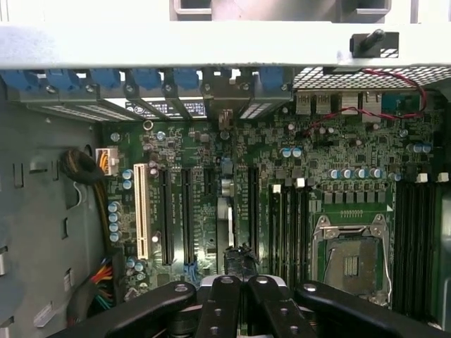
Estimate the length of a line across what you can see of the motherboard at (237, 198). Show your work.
Real size ≈ 27.8 cm
Opposite edges: (108, 196), (400, 202)
Size in the image = sqrt((400 - 108)^2 + (202 - 196)^2) = 292 px
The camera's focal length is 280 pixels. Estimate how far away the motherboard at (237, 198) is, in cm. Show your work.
Distance = focal length * real size / size in the image = 280 * 27.8 / 292 = 26.7 cm
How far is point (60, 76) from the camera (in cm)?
13.0
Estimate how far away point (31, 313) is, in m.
0.16
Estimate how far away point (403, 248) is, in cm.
27.0
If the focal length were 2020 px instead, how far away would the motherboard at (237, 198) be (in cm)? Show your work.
Distance = focal length * real size / size in the image = 2020 * 27.8 / 292 = 192.3 cm
